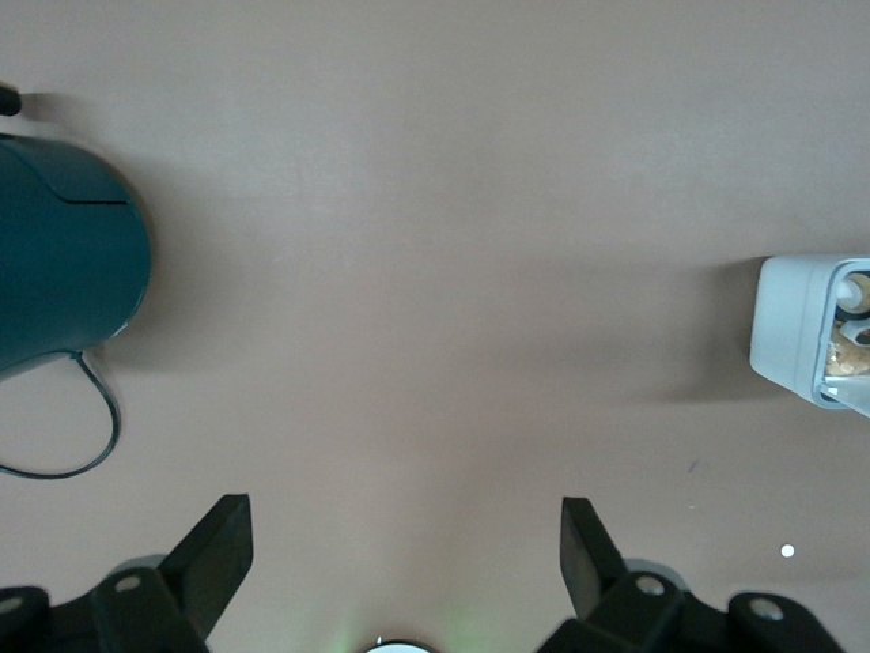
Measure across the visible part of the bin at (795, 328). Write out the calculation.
Real size: about 15.0 cm
Opposite edges: (809, 255), (809, 402)
Size in pixels = 402 - 255 = 147 px
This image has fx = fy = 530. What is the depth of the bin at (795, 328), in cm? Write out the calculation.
Depth = focal length * real size / size in pixels = 530 * 15.0 / 147 = 54.1 cm
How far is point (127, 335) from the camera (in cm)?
61.4
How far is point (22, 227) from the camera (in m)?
0.396
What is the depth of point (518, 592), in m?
0.700
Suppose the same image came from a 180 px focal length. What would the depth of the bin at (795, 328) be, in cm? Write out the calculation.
Depth = focal length * real size / size in pixels = 180 * 15.0 / 147 = 18.4 cm
